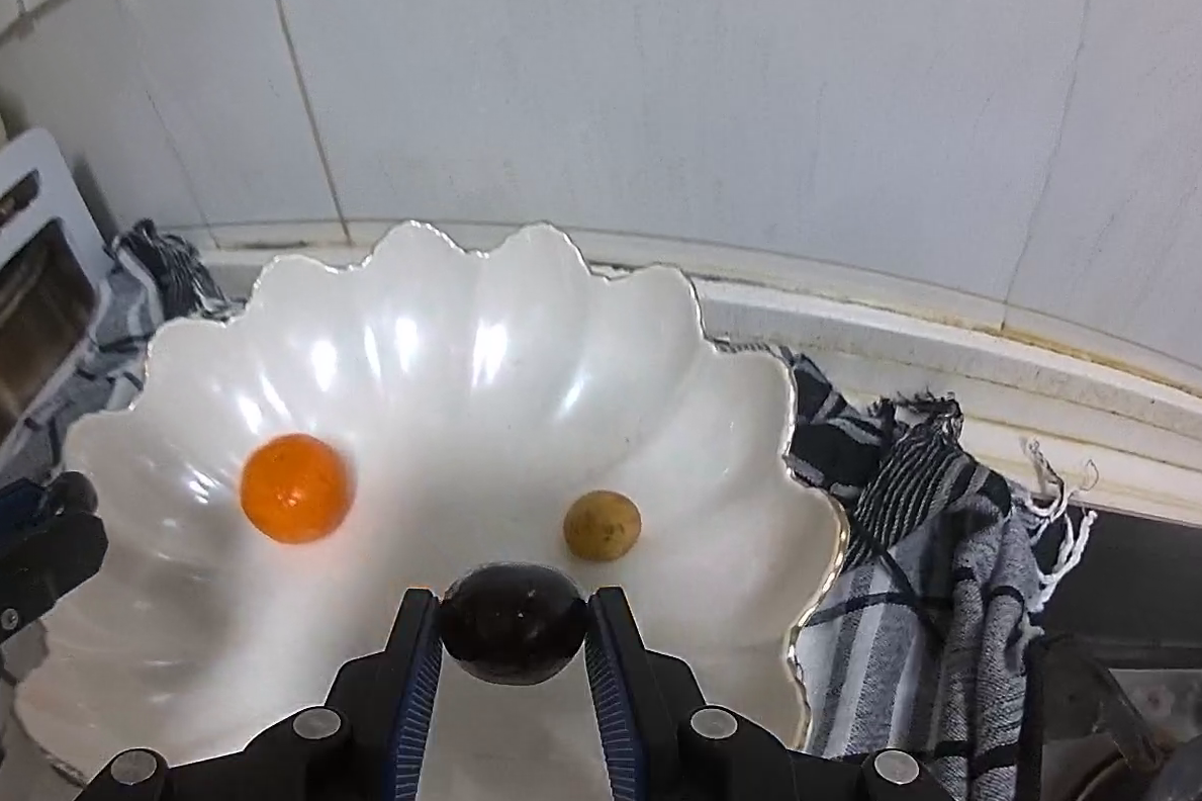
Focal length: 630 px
Operator: Across the image, toward the small brown fruit at <603, 523>, which way does the orange fruit at <296, 488> need to go? Left or right?
Robot: right
Operator: Direction check: does moving the orange fruit at <296, 488> to the dark plum mean going left or right in the image?
Robot: right
Operator: Is a finger opening of 0.04 metres too small for the small brown fruit at <603, 523>? Answer yes or no.
Robot: no
Operator: To reach the dark plum, which is stationary, would the small brown fruit at <603, 523> move closer to the camera or farther from the camera?
Robot: closer
Operator: The orange fruit at <296, 488> is where the dark plum needs to go. Does it have to move closer to the camera or farther from the camera?
Robot: farther
Operator: The dark plum is the target. Does the white bowl at <464, 370> need to go farther from the camera or closer to it to reach it? Answer with one word.
Robot: closer
Operator: Image-space vertical direction of the small brown fruit at <603, 523> relative to the white bowl at <464, 370>: up or down?
Robot: down
Operator: Is the dark plum located up or down from the orange fruit at <296, 488>, as seen in the picture?
Robot: down
